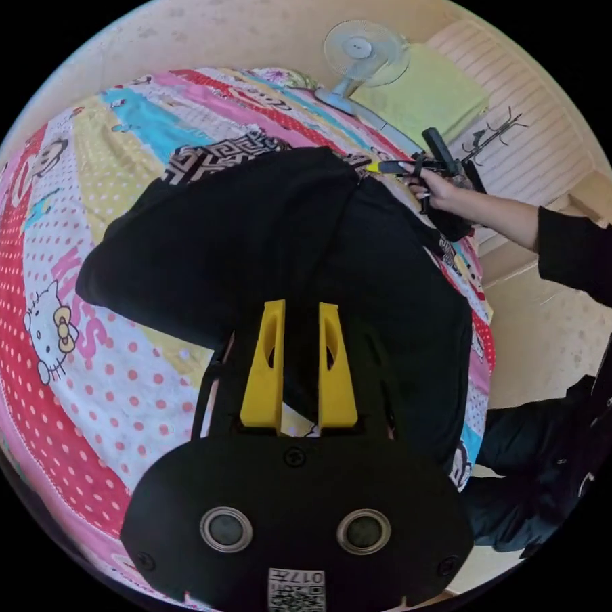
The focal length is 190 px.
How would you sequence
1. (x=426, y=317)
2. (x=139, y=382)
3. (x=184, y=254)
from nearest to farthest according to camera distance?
(x=139, y=382)
(x=184, y=254)
(x=426, y=317)

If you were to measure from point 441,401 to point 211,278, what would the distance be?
0.341 meters

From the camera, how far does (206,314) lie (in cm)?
13.2

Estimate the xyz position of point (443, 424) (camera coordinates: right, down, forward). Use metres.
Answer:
(0.219, 0.186, 0.219)

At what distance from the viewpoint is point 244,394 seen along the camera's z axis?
0.224 ft

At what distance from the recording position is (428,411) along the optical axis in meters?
0.212

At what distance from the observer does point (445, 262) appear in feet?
1.395

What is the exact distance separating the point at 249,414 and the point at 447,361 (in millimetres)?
331

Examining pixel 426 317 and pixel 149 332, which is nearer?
pixel 149 332

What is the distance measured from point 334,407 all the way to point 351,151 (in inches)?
23.33

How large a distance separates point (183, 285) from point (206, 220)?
0.218 feet

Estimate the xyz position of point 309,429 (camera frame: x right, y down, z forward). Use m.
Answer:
(0.003, 0.106, 0.144)

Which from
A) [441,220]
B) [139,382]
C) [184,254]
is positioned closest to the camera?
[139,382]

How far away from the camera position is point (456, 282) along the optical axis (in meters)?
0.423

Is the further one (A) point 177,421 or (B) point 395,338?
(B) point 395,338

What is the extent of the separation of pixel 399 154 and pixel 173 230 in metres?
1.016

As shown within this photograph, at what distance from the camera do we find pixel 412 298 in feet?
0.899

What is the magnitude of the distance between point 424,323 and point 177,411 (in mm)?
325

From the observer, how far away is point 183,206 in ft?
0.461

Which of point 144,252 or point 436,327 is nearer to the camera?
point 144,252

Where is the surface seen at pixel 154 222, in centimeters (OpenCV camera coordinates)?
(-13.1, -7.3, 12.5)

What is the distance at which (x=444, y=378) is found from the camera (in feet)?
0.806

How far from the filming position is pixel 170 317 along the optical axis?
11.8 cm
